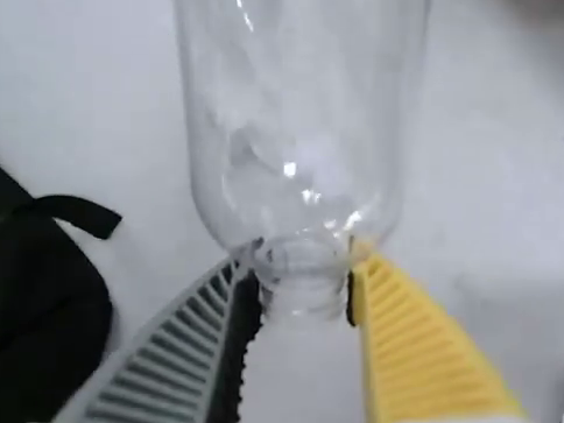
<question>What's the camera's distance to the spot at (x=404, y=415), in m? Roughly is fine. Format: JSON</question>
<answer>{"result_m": 0.08}</answer>
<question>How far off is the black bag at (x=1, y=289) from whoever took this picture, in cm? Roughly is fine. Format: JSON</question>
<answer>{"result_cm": 35}</answer>
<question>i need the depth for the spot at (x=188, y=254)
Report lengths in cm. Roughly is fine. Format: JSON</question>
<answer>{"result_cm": 34}</answer>
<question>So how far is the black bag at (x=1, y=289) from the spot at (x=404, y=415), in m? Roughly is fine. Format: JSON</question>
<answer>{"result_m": 0.33}</answer>
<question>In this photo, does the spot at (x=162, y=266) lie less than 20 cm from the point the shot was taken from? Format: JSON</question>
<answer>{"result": false}</answer>
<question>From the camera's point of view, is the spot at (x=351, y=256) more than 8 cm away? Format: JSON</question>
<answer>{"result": true}</answer>
